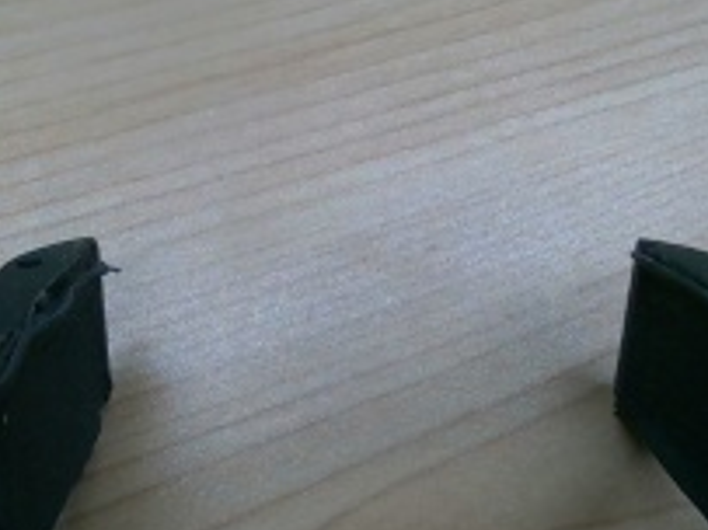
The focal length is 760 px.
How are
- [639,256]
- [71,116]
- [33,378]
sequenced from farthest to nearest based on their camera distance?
1. [71,116]
2. [639,256]
3. [33,378]

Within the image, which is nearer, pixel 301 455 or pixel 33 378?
pixel 33 378

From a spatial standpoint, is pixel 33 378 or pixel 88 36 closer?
pixel 33 378

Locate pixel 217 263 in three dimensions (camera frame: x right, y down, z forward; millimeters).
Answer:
(-21, 0, 113)

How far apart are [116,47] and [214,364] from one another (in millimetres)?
63

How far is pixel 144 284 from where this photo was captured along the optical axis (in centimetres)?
11.1

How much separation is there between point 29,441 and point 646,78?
11.7 cm

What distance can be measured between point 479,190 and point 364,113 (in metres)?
0.024

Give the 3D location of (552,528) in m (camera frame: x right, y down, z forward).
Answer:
(0.025, 0.033, 0.099)

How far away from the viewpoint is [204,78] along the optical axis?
0.130 metres

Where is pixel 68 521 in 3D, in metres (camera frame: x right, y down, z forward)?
(-0.037, 0.033, 0.094)

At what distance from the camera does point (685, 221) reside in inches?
4.85

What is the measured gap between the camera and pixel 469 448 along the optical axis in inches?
4.07

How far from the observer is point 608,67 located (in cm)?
13.7

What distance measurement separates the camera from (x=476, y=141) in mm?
128

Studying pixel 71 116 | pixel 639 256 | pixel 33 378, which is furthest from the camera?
pixel 71 116

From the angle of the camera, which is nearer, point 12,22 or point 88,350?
point 88,350

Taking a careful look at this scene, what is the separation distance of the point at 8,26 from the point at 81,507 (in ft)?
0.289

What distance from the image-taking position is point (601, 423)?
0.107m

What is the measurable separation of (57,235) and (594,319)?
0.082 metres

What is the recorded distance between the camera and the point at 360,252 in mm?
116

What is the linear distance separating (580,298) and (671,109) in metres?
0.042

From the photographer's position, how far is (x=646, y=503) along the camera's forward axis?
10.2 centimetres
